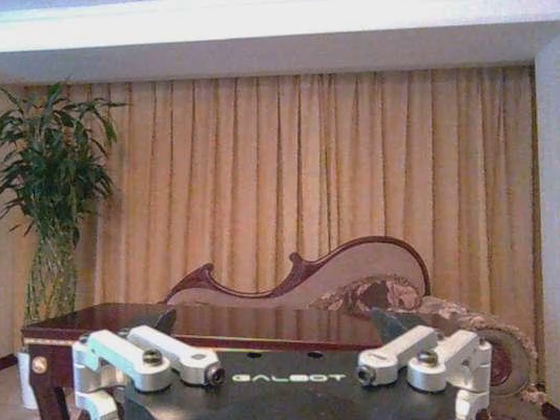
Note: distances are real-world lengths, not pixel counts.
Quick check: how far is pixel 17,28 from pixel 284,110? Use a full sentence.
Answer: Pixel 17,28 and pixel 284,110 sit about 6.2 feet from each other.
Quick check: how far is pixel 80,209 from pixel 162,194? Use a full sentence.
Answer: Pixel 80,209 and pixel 162,194 sit about 2.3 feet from each other.
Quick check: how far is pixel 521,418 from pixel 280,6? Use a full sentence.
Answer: Pixel 521,418 and pixel 280,6 sit about 9.2 feet from each other.
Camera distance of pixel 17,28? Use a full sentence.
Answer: Pixel 17,28 sits 8.5 feet from the camera.
